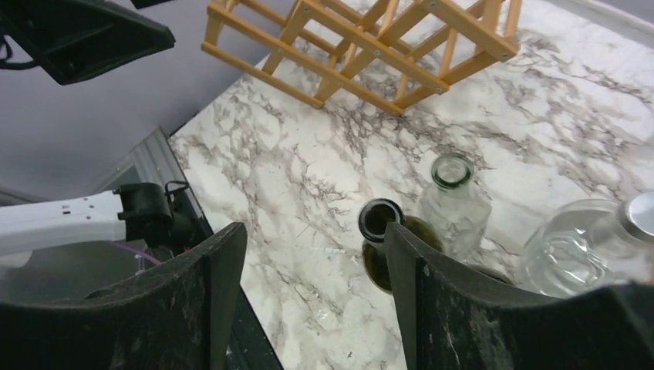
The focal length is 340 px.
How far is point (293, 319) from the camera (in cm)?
50.1
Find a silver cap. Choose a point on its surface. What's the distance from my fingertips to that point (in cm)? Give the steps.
Where the fingertips would meet: at (317, 229), depth ≈ 14.9 cm
Silver cap: at (636, 208), depth ≈ 21.5 cm
Forward = object depth - fingertip depth = 21.5 - 14.9 = 6.6 cm
Right of the fingertips ≈ 20.6 cm
Down from the fingertips ≈ -0.5 cm
Distance = √(forward² + right² + down²) = √(6.6² + 20.6² + (-0.5)²) = 21.6 cm
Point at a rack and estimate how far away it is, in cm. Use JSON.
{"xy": [371, 42], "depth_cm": 42.5}
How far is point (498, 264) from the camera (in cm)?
43.8
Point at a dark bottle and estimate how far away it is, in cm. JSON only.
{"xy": [380, 212], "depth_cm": 21.2}
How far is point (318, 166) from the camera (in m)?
0.588
